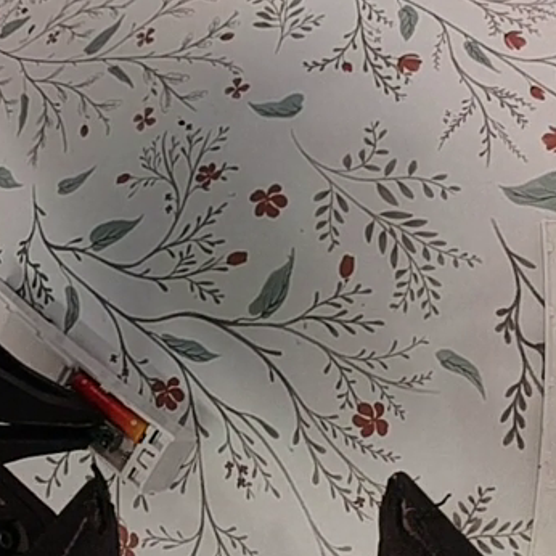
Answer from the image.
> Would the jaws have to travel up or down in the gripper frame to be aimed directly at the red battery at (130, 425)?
down
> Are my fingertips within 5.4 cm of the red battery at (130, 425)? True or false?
false
